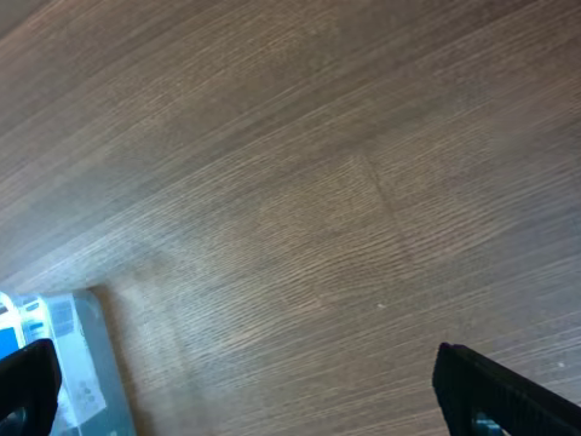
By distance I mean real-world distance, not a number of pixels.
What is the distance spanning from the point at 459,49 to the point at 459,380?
28.2 centimetres

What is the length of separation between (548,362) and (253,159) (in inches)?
10.12

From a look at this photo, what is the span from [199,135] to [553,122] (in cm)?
26.7

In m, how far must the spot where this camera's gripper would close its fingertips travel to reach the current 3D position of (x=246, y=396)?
0.25

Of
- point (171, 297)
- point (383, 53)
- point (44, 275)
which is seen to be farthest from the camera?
point (44, 275)

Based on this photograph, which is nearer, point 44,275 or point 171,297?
point 171,297

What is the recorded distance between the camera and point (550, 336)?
0.28 metres

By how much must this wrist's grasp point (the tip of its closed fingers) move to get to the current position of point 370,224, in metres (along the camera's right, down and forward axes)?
(0.069, -0.029, 0.212)

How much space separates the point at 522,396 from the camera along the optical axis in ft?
0.23

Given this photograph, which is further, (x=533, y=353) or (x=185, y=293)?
(x=185, y=293)

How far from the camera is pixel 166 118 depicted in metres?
0.34

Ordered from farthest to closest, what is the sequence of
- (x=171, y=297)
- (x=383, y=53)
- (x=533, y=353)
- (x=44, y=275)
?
(x=44, y=275) > (x=171, y=297) > (x=383, y=53) > (x=533, y=353)

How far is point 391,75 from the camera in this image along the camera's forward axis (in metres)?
0.31

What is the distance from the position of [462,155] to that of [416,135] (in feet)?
0.12

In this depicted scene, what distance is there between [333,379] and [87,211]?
0.26 meters

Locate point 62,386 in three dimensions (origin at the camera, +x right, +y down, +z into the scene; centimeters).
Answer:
(-17.3, 12.8, 28.2)

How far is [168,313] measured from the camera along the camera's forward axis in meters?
0.33

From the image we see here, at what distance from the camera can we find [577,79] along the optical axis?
287 millimetres

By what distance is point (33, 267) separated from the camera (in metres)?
0.36

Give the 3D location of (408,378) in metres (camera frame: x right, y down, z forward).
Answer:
(0.086, 0.118, 0.296)

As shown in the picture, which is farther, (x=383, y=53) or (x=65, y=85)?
(x=65, y=85)

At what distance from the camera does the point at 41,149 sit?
366 mm

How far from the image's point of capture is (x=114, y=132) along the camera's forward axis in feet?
1.16

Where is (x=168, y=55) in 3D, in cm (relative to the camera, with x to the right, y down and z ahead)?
(-11.0, -14.8, 34.6)

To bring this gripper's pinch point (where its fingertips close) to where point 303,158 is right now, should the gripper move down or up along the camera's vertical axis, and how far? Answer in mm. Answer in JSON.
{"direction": "up", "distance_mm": 83}

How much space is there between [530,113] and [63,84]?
15.90 inches

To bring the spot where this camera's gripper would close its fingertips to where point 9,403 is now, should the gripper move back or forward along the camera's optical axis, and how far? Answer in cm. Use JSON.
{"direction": "back", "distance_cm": 2.4}
